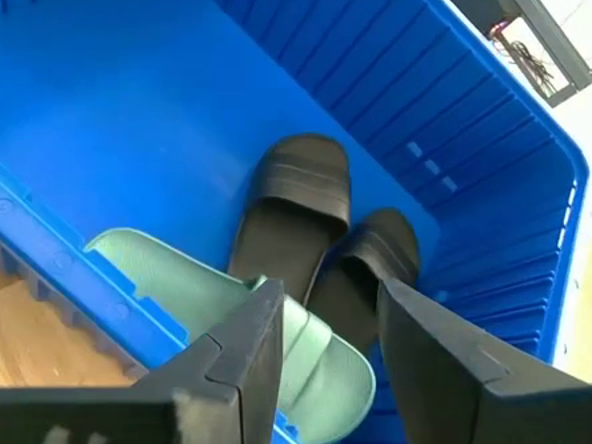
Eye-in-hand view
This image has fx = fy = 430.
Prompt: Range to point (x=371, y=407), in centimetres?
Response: Roughly 40.0 centimetres.

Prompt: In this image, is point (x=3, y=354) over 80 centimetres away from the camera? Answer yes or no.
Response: No

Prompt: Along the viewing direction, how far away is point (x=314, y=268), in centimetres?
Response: 44.5 centimetres, roughly.

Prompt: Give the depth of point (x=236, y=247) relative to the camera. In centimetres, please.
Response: Around 42.2 centimetres.

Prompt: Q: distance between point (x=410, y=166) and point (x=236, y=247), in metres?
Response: It's about 0.283 metres.

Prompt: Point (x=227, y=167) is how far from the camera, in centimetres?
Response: I'd say 47.9 centimetres.

